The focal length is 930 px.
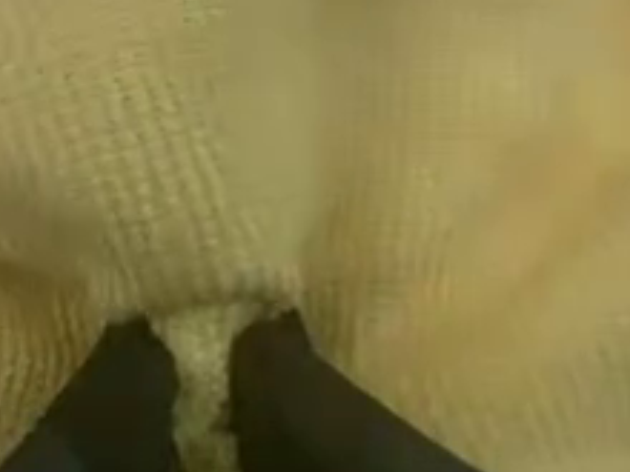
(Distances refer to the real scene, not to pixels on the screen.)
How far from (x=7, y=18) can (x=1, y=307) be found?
0.03 m

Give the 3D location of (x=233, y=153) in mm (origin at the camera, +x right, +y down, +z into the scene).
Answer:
(-9, -9, 98)

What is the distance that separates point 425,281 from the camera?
0.11m

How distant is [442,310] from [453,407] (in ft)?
0.04

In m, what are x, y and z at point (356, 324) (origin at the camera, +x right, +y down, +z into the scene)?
(0.004, 0.010, 0.111)

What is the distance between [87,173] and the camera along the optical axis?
0.09 m

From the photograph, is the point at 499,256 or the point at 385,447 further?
the point at 499,256

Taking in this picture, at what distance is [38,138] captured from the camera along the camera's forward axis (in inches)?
3.61

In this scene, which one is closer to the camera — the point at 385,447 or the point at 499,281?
the point at 385,447

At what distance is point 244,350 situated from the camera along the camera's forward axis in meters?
0.09

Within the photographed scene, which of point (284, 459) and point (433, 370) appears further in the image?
point (433, 370)

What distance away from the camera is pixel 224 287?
0.10 meters

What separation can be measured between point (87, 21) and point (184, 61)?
0.036 feet

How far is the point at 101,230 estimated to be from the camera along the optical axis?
9.3cm

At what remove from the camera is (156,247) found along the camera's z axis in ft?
0.31

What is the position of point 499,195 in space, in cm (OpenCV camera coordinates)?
(2.1, -0.5, 11.9)

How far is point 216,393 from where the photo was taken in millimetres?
92

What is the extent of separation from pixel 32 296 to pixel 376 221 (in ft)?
0.13

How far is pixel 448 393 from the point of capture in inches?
4.56

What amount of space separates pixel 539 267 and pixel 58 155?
6.0cm

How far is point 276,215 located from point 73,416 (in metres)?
0.04
